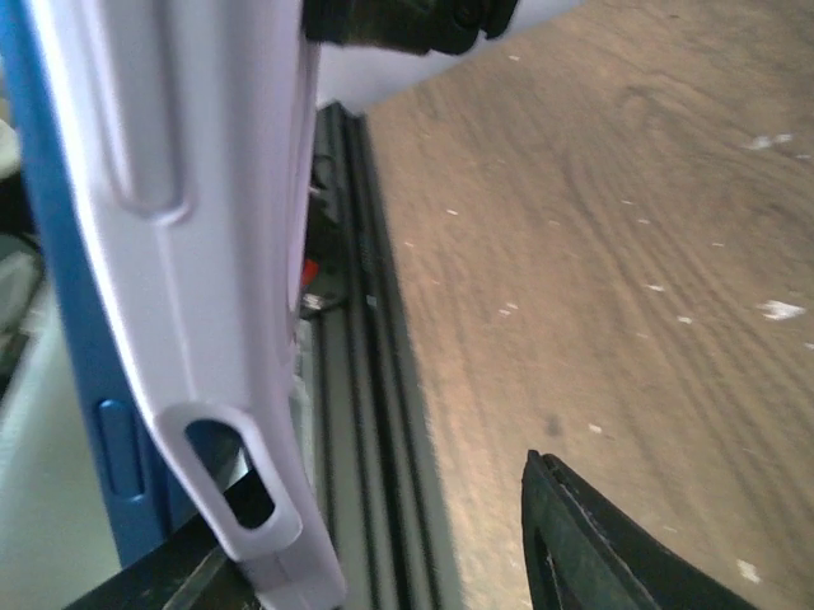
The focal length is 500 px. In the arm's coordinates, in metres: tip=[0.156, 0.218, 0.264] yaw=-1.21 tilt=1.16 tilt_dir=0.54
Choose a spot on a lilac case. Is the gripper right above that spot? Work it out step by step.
Lilac case: at (190, 256)
Spot straight below the gripper: (412, 483)
Gap right in the image ~ 0.006 m (as if seen from straight overhead; perspective puts the point's pixel left of the landing spot)
Gap up in the image ~ -0.003 m
Image right, in the arm's axes = (cos(yaw), sin(yaw)) = (cos(-1.21), sin(-1.21)) = (0.353, -0.936)
Image up, in the arm's axes = (-sin(yaw), cos(yaw)) = (0.936, 0.353)
Move = gap right * image right + gap up * image up = 0.006 * (0.353, -0.936) + (-0.003) * (0.936, 0.353) = (-0.001, -0.007) m
Goal = tip + move = (0.156, 0.218) + (-0.001, -0.007) = (0.155, 0.211) m
Distance to move = sqrt((-0.001)**2 + (-0.007)**2) = 0.007 m
Lined up (within 0.02 m)? 0.007 < 0.02, so yes
